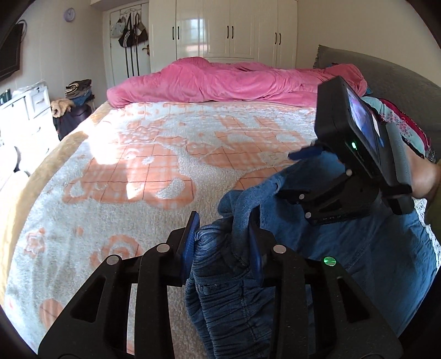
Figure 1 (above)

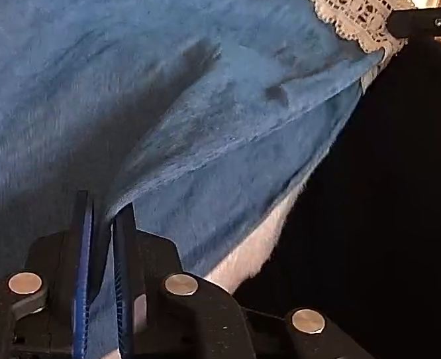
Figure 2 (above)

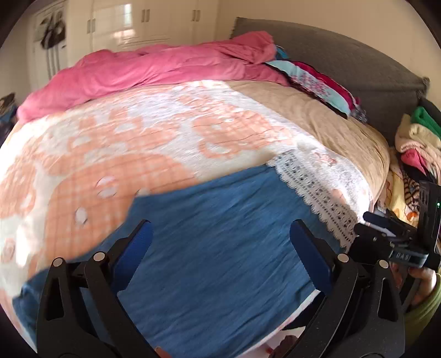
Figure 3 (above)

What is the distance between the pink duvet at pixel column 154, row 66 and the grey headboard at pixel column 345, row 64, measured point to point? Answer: 130.6 cm
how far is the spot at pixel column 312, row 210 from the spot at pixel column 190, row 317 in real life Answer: 22.0 cm
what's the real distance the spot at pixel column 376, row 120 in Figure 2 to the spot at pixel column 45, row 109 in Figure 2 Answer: 18.5 cm
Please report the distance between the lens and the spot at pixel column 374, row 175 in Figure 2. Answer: 21.0 cm
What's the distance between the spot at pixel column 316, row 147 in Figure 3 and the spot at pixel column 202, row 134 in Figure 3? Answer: 29.9 cm
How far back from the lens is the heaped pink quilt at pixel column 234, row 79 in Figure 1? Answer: 66.6 cm
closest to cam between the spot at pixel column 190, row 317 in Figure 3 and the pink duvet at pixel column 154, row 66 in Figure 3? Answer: the spot at pixel column 190, row 317 in Figure 3
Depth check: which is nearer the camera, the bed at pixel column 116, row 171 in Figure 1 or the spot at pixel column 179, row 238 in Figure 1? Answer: the spot at pixel column 179, row 238 in Figure 1
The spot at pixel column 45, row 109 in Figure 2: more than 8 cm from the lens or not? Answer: yes
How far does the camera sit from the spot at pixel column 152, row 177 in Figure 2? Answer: 14.4 cm
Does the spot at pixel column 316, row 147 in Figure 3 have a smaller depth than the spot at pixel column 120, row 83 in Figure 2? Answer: no
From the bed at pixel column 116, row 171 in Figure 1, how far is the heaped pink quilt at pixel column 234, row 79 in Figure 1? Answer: 62.6 cm
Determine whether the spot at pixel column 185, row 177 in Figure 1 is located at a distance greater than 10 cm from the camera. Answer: yes
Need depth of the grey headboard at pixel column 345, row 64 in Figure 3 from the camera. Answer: 81.0 cm
